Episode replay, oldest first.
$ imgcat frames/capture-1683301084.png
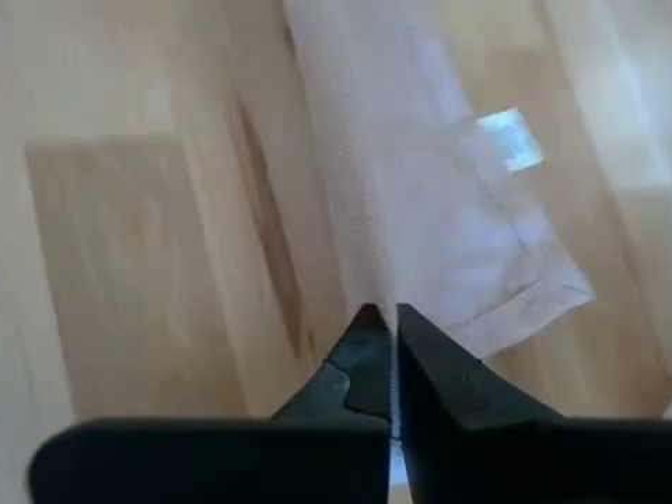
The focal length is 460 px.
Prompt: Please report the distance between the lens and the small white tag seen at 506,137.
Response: 19.5 centimeters.

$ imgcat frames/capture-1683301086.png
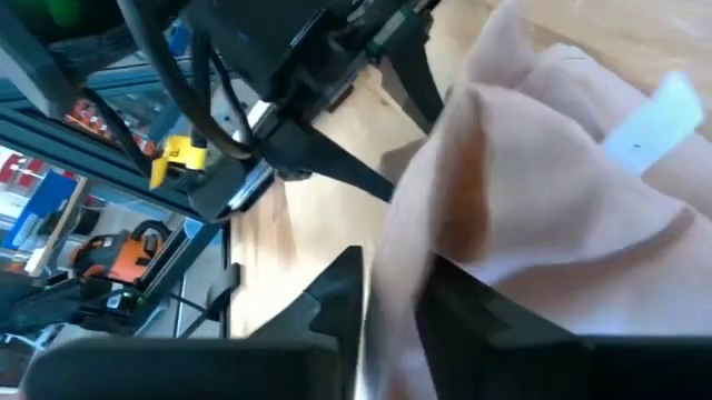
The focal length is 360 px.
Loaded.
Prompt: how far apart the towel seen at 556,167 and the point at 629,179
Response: About 2.6 centimeters, straight-line.

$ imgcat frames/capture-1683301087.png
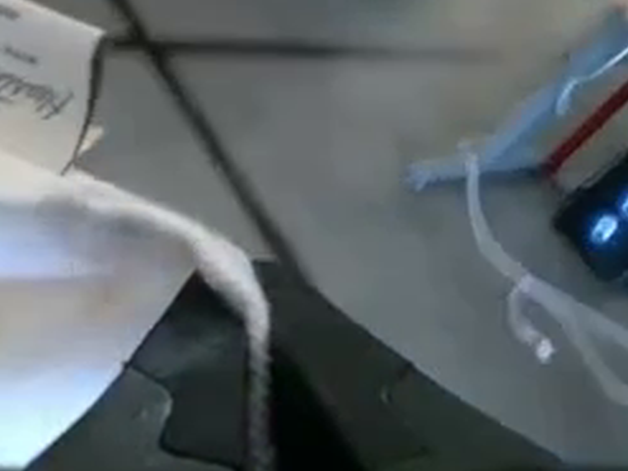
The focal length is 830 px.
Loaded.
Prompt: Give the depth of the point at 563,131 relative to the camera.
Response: 303.3 centimeters or so.

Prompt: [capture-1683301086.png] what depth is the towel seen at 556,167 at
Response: I'd estimate 12.3 centimeters.

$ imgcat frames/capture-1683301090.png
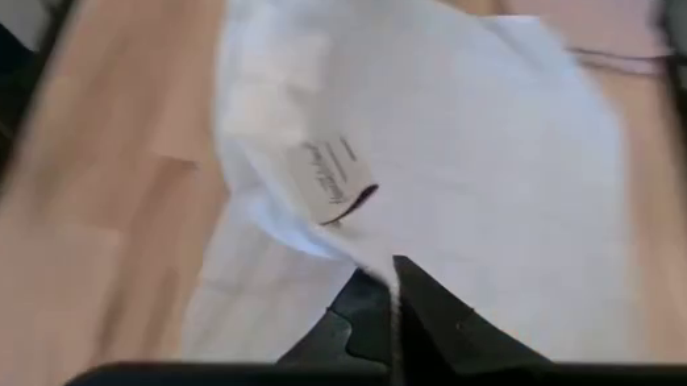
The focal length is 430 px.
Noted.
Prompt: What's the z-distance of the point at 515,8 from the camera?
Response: It's roughly 57.1 centimeters from the lens.

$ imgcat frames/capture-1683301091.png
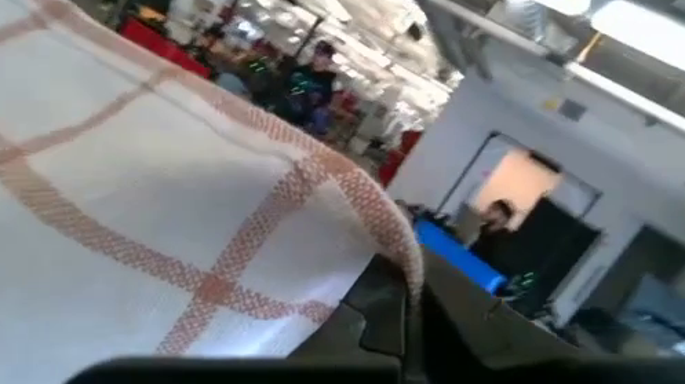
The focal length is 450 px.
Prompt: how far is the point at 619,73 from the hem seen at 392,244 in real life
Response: Around 430.3 centimeters, point to point.

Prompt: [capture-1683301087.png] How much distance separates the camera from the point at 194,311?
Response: 8.8 centimeters.

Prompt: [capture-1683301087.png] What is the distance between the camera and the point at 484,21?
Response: 382.9 centimeters from the camera.

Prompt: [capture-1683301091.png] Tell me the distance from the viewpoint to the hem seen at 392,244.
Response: 10.3 centimeters, roughly.

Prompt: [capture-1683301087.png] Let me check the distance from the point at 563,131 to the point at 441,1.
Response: Straight line: 98.6 centimeters.

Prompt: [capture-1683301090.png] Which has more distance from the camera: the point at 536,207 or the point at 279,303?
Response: the point at 536,207

